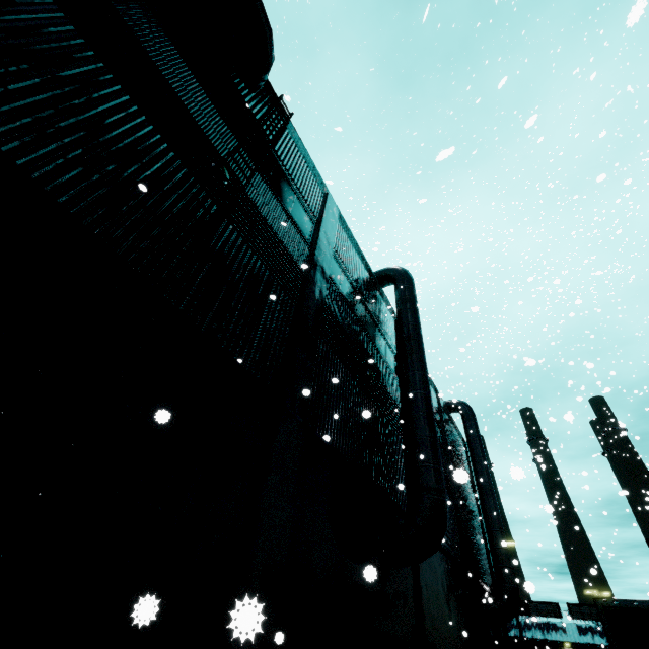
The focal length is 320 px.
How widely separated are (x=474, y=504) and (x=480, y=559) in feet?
13.5

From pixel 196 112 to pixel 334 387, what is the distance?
24.4ft

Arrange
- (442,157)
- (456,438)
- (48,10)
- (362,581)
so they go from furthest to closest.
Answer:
(456,438), (362,581), (48,10), (442,157)

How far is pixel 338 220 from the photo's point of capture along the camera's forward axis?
14234 mm

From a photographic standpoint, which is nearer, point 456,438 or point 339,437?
point 339,437

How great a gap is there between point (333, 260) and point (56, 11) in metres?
9.13

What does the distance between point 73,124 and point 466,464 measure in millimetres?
29485

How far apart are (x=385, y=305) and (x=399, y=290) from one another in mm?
2310

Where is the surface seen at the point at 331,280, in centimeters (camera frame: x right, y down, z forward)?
(23, -155, 1138)

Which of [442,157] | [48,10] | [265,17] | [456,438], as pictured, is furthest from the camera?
[456,438]

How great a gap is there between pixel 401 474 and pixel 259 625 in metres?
11.7

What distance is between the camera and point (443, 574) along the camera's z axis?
12.9 metres

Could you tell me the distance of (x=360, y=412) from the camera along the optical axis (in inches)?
405

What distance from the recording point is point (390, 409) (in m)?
13.1

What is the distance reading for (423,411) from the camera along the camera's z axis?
10.6 metres

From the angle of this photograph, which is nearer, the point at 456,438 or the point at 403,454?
the point at 403,454

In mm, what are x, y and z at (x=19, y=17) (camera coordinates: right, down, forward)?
(-3991, -4018, 4250)

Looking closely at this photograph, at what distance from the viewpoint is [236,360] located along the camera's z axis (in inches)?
236

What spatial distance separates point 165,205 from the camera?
5555 mm

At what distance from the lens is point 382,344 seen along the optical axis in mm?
15211

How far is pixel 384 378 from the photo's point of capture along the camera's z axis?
44.4 feet

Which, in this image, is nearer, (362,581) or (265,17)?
(362,581)

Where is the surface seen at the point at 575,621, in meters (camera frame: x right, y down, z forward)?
(39.06, 46.16, 50.50)
